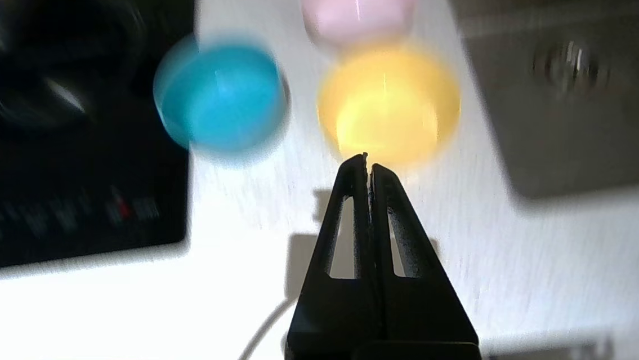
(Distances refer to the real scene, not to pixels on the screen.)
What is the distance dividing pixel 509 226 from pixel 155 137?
0.35 meters

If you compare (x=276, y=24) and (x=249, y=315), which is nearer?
(x=249, y=315)

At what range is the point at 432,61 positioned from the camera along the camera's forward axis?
0.33 metres

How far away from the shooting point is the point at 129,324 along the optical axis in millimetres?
314

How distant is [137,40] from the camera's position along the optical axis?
0.43 meters

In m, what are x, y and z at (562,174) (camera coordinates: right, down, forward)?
(0.215, -0.004, 0.314)

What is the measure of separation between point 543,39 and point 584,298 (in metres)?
0.26

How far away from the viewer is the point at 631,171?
0.31m

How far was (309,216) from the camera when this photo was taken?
13.06 inches

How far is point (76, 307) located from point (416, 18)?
439 mm

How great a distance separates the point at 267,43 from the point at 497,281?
1.090ft

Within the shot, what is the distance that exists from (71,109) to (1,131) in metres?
0.07

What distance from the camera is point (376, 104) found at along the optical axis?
367 mm

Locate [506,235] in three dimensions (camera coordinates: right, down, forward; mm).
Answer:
(158, 46, 301)

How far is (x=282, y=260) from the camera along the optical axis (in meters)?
0.32

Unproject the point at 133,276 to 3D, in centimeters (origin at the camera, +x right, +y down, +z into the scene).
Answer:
(-16.6, 8.7, 33.0)

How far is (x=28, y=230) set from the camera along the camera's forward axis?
349 mm

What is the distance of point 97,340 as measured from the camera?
31.1cm

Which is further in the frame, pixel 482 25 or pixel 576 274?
pixel 482 25

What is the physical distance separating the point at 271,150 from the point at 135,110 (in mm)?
156
